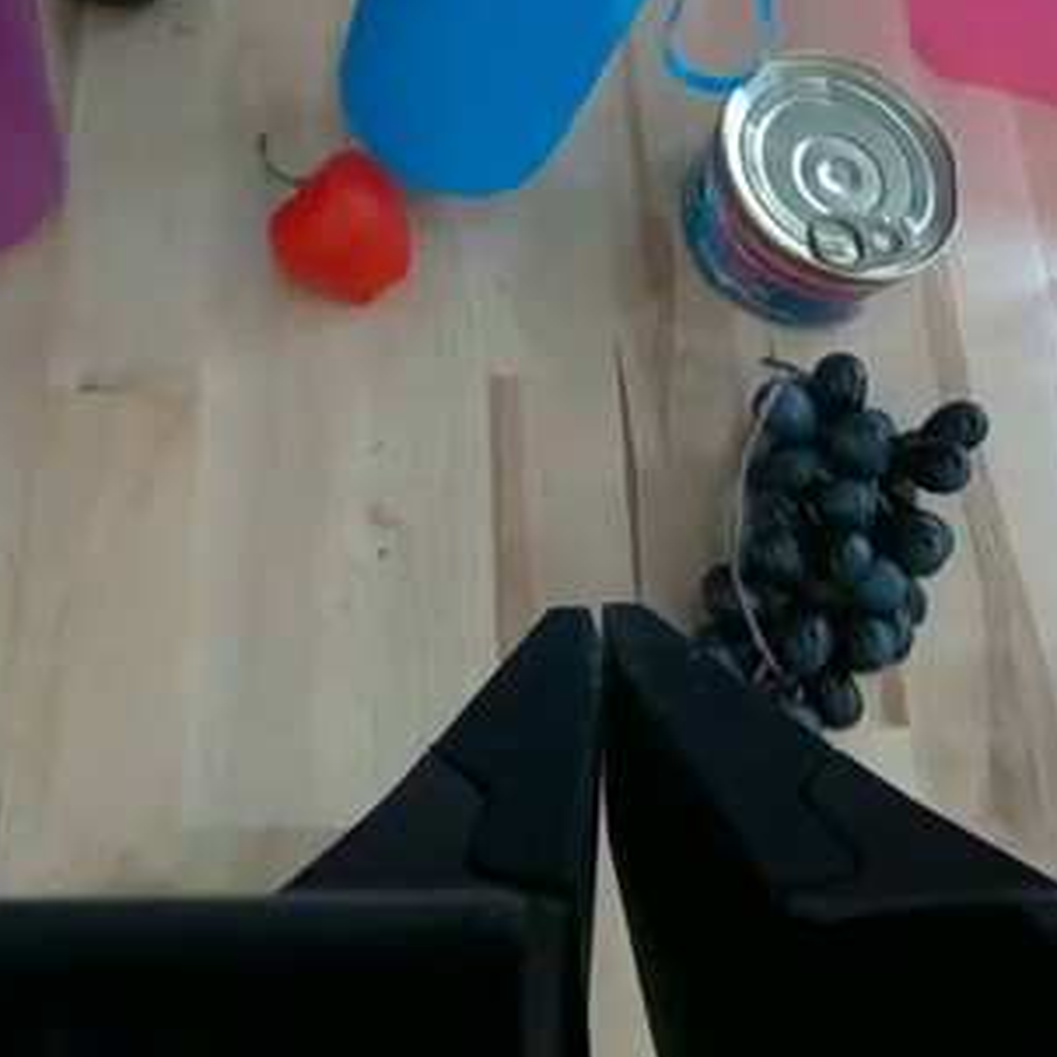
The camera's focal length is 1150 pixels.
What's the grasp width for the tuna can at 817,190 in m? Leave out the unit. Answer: 0.092
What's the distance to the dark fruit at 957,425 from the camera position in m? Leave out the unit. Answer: 0.353
